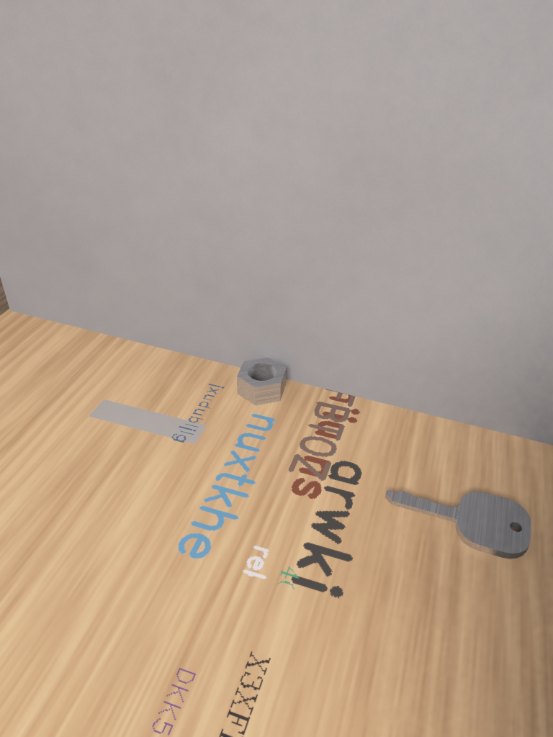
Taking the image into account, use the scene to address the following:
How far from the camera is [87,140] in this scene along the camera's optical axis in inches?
9.22

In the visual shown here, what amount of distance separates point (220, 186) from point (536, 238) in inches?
4.49

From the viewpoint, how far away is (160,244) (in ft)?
0.820

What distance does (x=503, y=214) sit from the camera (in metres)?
0.194

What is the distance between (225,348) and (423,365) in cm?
8.9

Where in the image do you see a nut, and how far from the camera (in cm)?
(261,389), 24.7 cm

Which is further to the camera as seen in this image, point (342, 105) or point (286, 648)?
point (342, 105)

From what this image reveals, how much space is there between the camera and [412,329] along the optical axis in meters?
0.230

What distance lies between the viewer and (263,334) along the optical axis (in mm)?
258

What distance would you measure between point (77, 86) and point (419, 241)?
14.1 centimetres

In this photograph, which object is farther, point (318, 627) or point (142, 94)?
point (142, 94)

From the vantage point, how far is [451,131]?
0.185m

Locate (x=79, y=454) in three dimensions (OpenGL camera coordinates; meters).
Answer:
(-0.076, -0.033, -0.227)

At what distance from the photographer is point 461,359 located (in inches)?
9.03

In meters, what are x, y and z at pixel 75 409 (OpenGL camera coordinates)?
(-0.084, -0.017, -0.248)

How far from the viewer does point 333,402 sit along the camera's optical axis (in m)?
0.255

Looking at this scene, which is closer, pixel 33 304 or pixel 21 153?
pixel 21 153

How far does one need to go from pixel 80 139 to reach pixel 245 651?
0.197 m
